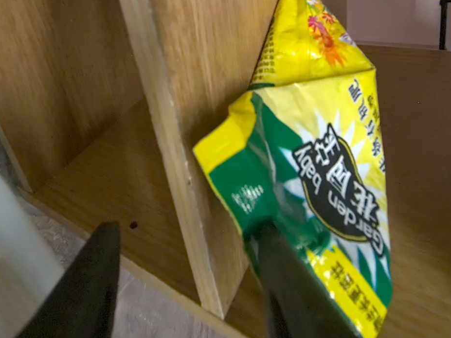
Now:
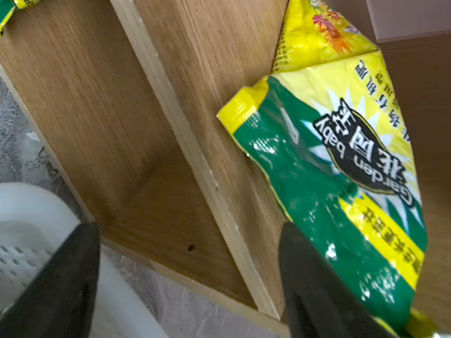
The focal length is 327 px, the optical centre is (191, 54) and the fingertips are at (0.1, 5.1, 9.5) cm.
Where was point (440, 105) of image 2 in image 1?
[402, 118]
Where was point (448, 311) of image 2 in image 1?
[397, 331]
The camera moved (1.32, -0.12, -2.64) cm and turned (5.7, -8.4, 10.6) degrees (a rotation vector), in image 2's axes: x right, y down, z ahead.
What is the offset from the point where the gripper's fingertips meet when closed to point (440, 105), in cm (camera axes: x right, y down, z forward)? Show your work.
Same point in image 1: (402, 118)
Lens distortion: small
Without the rotation = (402, 118) rotated by (-5.7, 8.4, -10.6) degrees = (496, 111)
Parallax in x = 496 - 440 = 56 px
Pixels from centre = 496 - 191 = 305 px
Depth = (focal length * move right - pixels from centre * move ahead) / parallax = (327 * 1.32 - 305 * (-2.64)) / 56 = (431.64 - (-805.2)) / 56 = 1236.84 / 56 = 22.1 cm
Right of the camera ~ 16.9 cm
Down from the camera ~ 3.3 cm
From the fingertips = (right, down, depth) - fingertips = (16.9, 3.3, 22.1) - (0.1, 5.1, 9.5) = (16.8, -1.8, 12.6) cm
If I closed now, would that point be between the fingertips? no
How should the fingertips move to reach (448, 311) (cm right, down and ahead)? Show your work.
Same point in image 1: (397, 331)
Lens distortion: small
Without the rotation = (397, 331) rotated by (-5.7, 8.4, -10.6) degrees = (563, 377)
Parallax in x = 563 - 448 = 115 px
Pixels from centre = 563 - 191 = 372 px
Depth = (focal length * move right - pixels from centre * move ahead) / parallax = (327 * 1.32 - 372 * (-2.64)) / 115 = (431.64 - (-982.08)) / 115 = 1413.72 / 115 = 12.3 cm
Right of the camera ~ 9.7 cm
Down from the camera ~ 9.0 cm
From the fingertips = (right, down, depth) - fingertips = (9.7, 9.0, 12.3) - (0.1, 5.1, 9.5) = (9.6, 3.9, 2.8) cm
If I closed now, would that point be between the fingertips? no
